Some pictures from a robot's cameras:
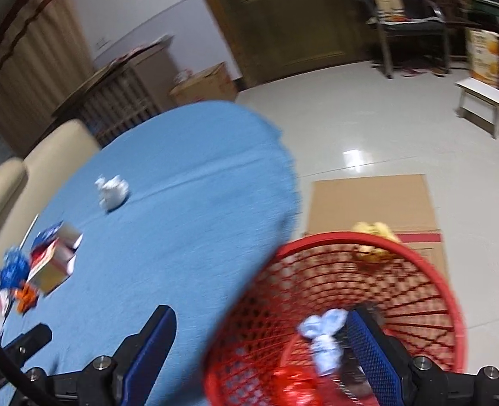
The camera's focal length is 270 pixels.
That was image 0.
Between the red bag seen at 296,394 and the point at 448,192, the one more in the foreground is the red bag seen at 296,394.
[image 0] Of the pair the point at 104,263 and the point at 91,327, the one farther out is the point at 104,263.
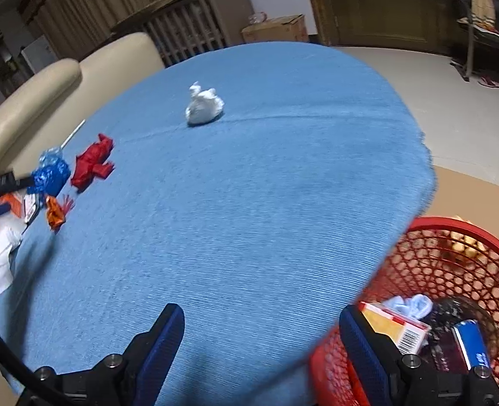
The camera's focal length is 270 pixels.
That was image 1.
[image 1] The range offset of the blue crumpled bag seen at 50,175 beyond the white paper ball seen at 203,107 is 5.5 centimeters.
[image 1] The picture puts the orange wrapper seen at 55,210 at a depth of 32.7 centimeters.
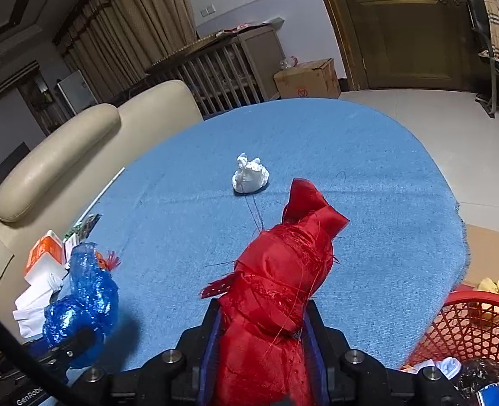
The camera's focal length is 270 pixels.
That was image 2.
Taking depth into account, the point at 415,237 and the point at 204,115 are 248.3 centimeters apart.
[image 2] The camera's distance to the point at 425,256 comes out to 20.6 centimeters.
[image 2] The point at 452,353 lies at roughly 22.8 centimeters from the camera.
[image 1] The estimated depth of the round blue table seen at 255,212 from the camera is 22.7 centimeters.
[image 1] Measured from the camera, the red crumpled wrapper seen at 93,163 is 38.9 centimeters away.
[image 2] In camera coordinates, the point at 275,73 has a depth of 218.0 centimeters.
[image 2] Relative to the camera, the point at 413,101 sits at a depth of 178.1 centimeters.
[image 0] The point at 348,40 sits 204.5 centimeters from the camera.
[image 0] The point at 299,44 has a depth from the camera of 216.7 centimeters.
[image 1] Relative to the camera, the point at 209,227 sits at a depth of 23.2 centimeters.
